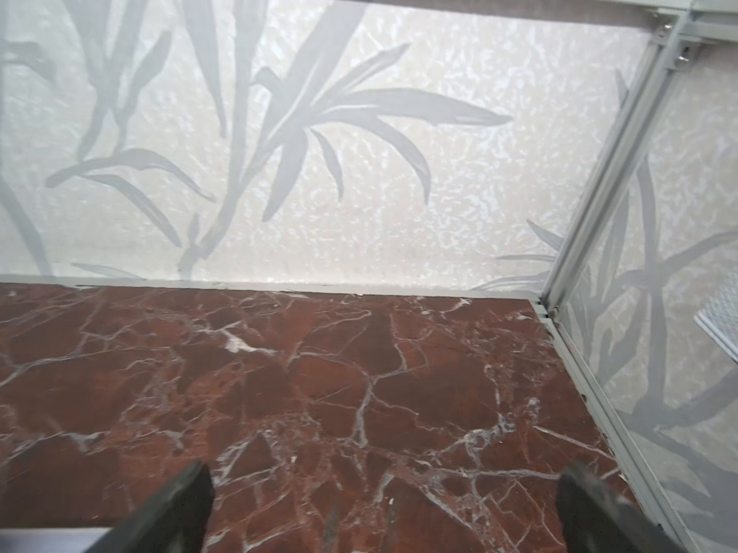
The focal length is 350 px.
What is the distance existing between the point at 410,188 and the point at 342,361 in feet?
0.797

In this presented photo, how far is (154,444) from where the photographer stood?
35.6cm

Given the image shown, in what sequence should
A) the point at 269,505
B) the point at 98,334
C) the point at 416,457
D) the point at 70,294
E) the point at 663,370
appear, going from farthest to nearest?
the point at 70,294 > the point at 98,334 > the point at 663,370 > the point at 416,457 > the point at 269,505

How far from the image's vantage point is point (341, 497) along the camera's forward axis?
1.076 ft

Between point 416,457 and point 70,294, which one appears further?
point 70,294

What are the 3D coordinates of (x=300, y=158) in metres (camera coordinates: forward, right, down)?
(0.471, -0.091, -0.147)

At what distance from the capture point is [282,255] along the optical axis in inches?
21.77

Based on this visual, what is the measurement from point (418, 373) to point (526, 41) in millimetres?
388

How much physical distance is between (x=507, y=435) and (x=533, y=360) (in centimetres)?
12.1

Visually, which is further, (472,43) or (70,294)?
(70,294)

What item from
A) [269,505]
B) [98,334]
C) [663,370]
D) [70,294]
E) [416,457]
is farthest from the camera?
[70,294]

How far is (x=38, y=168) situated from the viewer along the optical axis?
0.469 metres

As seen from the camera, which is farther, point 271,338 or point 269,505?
point 271,338

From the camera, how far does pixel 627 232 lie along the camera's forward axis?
1.495 feet

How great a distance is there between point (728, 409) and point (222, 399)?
518 mm

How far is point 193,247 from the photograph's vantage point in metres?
0.541

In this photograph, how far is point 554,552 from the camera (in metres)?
0.303

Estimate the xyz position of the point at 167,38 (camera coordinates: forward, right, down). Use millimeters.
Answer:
(392, -221, -245)

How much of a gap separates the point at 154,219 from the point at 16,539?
1.171 feet

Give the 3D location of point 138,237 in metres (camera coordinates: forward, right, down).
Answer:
(0.530, -0.340, -0.053)

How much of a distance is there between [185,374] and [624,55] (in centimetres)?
62.6

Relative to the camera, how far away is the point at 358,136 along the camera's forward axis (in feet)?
1.501

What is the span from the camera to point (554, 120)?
1.467ft
